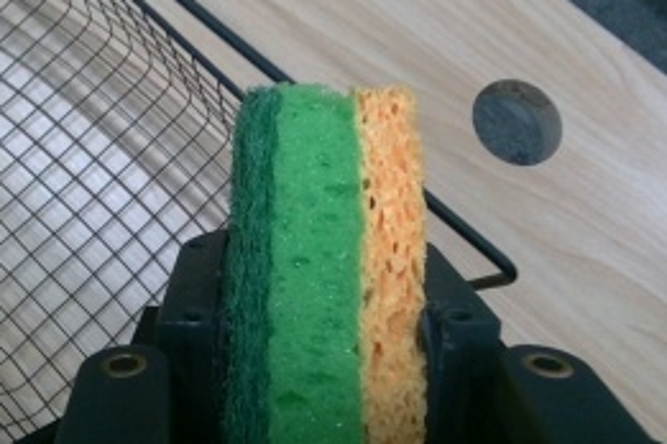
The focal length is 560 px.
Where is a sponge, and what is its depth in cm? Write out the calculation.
Pixel: (323, 284)
Endpoints: (228, 315), (417, 315)
Apparent size = 417 − 228 = 189 px
Actual size ≈ 2.6 cm
Distance from the camera = focal length × actual size ÷ apparent size = 560 × 2.6 ÷ 189 = 7.7 cm
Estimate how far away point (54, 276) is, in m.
0.247
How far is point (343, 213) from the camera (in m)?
0.076
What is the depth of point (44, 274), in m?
0.247
